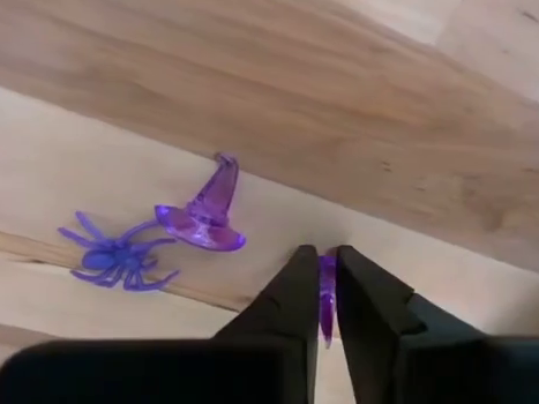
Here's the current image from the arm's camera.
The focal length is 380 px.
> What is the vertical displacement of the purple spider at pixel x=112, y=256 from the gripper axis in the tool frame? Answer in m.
0.002 m up
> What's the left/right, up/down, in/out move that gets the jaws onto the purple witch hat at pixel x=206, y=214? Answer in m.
0.034 m to the left; 0.017 m up; 0.006 m back
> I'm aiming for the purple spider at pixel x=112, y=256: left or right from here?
left
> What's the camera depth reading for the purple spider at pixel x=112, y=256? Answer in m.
0.107 m
